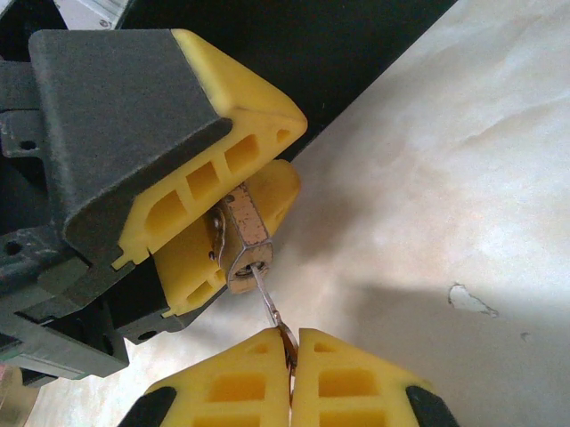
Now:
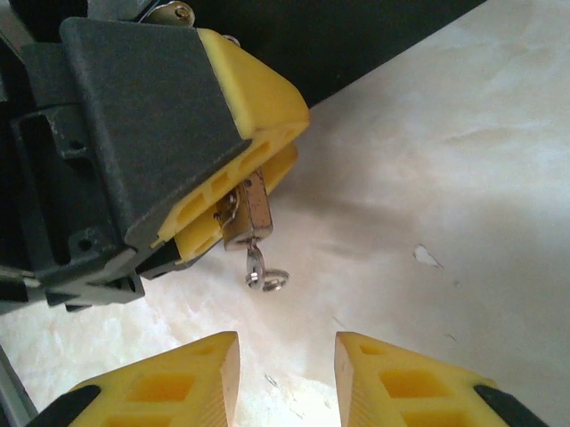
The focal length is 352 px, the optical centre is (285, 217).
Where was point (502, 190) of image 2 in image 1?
[558, 184]
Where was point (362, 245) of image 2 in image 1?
[380, 299]
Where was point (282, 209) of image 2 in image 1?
[286, 270]
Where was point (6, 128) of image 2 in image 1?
out of view
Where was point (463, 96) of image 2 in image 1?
[473, 89]
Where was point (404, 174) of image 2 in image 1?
[419, 197]
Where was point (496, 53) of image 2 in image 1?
[502, 33]
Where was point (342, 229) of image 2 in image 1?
[353, 282]
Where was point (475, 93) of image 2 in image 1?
[487, 82]
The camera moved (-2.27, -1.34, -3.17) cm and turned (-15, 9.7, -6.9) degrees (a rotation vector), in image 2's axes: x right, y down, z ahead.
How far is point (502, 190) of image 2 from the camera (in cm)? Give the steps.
Same point in image 1: (558, 184)
Lens distortion: small
With the camera's turn undone = (558, 184) rotated by (15, -9.7, 6.9) degrees = (490, 124)
Disparity in y = 124 - 190 = -66 px
Pixels from centre = 124 - 217 = -93 px
Depth = (focal length · move down - pixels from centre · move ahead) / disparity = (352 · (-1.34) - (-93) · (-3.17)) / (-66) = (-471.68 - 294.81) / (-66) = -766.49 / (-66) = 11.6 cm
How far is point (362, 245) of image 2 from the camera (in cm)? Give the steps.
Same point in image 1: (380, 299)
Lens distortion: small
With the camera's turn undone = (380, 299) rotated by (15, -9.7, 6.9) degrees = (312, 211)
Disparity in x = 312 - 362 = -50 px
Pixels from centre = 312 - 285 = 27 px
Depth = (focal length · move right - pixels from centre · move ahead) / disparity = (352 · (-2.27) - 27 · (-3.17)) / (-50) = (-799.04 - (-85.59)) / (-50) = -713.45 / (-50) = 14.3 cm
